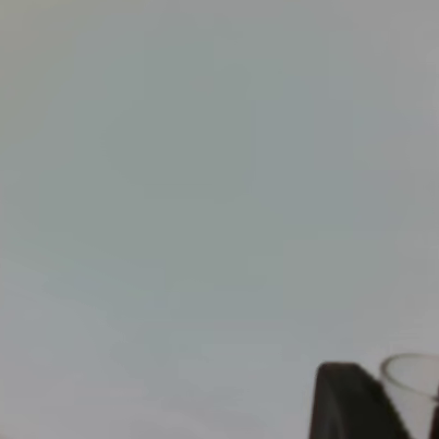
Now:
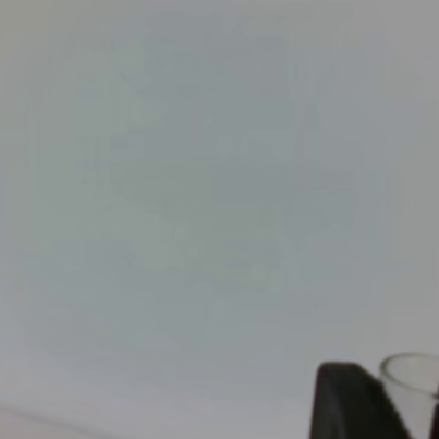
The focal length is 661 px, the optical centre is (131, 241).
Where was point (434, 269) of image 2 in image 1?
out of view
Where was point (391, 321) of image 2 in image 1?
out of view
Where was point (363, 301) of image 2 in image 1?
out of view
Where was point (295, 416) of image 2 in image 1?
out of view
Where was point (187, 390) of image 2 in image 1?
out of view
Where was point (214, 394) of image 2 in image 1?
out of view
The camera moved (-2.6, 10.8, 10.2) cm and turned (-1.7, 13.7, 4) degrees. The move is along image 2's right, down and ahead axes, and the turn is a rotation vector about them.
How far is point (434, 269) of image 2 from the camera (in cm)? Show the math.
In image 1: out of view, so can't triangulate
Estimated depth ≈ 33.4 cm
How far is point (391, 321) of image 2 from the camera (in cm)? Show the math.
In image 1: out of view, so can't triangulate
Estimated depth ≈ 34.8 cm
